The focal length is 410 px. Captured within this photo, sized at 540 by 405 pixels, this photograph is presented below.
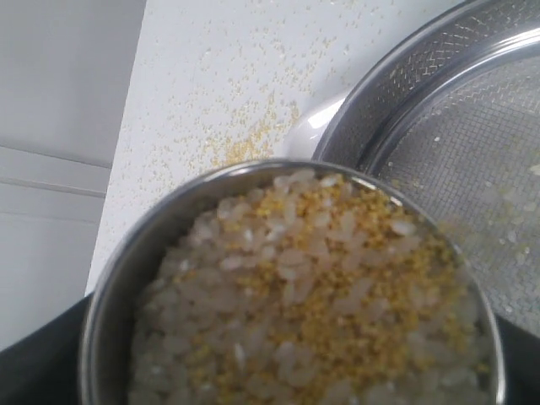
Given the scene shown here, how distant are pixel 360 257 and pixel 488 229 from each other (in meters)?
0.142

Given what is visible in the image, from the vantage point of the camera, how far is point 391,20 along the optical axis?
0.878ft

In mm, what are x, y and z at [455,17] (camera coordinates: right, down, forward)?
(78, -70, 177)

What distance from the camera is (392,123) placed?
0.230 meters

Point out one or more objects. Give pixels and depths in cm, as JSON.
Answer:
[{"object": "small steel cup", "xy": [110, 287], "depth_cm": 7.9}]

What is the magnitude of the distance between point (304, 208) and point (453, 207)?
0.145m

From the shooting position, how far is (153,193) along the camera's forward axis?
429 mm

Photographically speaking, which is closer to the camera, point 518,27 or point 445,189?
point 518,27

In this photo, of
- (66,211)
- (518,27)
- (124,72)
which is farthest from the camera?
(124,72)

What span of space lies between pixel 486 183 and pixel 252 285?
16.0 centimetres

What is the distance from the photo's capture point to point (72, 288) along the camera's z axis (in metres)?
0.922

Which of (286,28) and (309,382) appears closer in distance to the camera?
(309,382)

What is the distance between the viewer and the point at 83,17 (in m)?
0.881

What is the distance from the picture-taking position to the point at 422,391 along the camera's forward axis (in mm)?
68

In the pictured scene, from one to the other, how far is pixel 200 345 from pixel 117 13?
100.5cm

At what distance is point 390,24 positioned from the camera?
10.55 inches

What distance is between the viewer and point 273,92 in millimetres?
330

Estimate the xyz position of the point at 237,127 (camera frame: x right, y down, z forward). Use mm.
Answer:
(-27, -48, 354)
